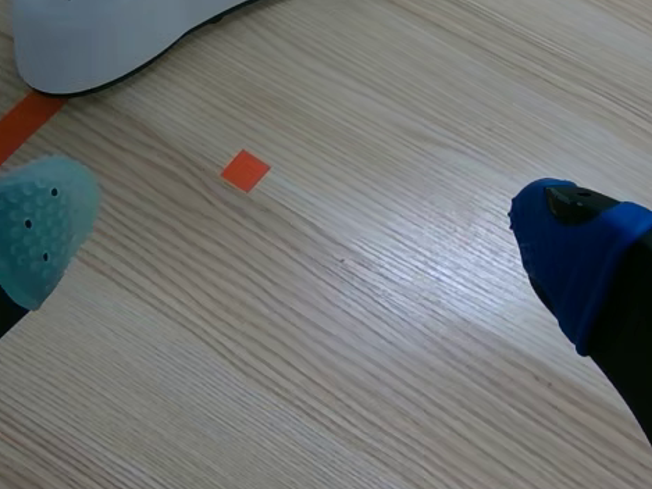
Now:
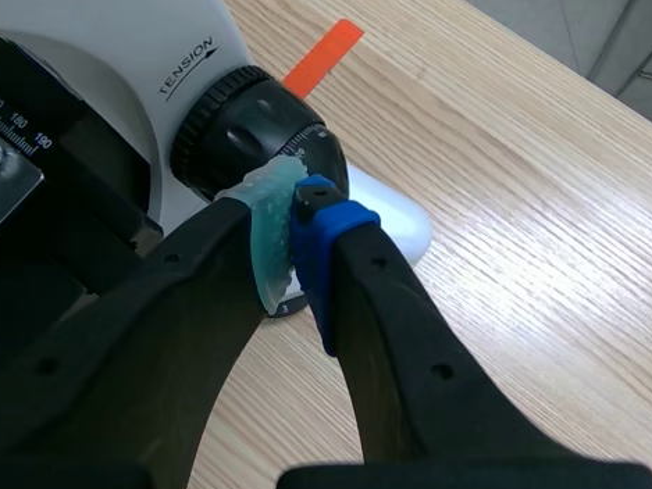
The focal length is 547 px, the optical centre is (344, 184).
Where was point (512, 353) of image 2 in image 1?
[539, 6]
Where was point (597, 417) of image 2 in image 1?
[614, 44]
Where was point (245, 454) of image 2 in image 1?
[336, 74]
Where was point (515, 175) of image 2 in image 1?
out of view
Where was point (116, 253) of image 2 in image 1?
out of view
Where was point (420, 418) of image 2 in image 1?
on the gripper
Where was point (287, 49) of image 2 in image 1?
out of view
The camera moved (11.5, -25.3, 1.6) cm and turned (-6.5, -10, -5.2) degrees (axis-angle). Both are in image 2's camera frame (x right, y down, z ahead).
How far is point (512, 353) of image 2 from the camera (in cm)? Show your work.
Match in image 1: (539, 6)
Lens distortion: small
With the camera's turn undone = (539, 6) rotated by (6.5, 10, 5.2) degrees = (689, -59)
Shift in y = -59 − 353 = -412 px
Pixels from centre = -59 − 184 = -243 px
Depth = (focal length × move down − pixels from centre × move ahead) / shift = (547 × (-25.3) − (-243) × 1.6) / (-412) = (-13839.1 − (-388.8)) / (-412) = -13450.3 / (-412) = 32.6 cm
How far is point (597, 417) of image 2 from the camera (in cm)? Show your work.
Match in image 1: (614, 44)
Lens distortion: small
With the camera's turn undone = (614, 44) rotated by (6.5, 10, 5.2) degrees = (776, -11)
Shift in y = -11 − 417 = -428 px
Pixels from centre = -11 − 184 = -195 px
Depth = (focal length × move down − pixels from centre × move ahead) / shift = (547 × (-25.3) − (-195) × 1.6) / (-428) = (-13839.1 − (-312)) / (-428) = -13527.1 / (-428) = 31.6 cm
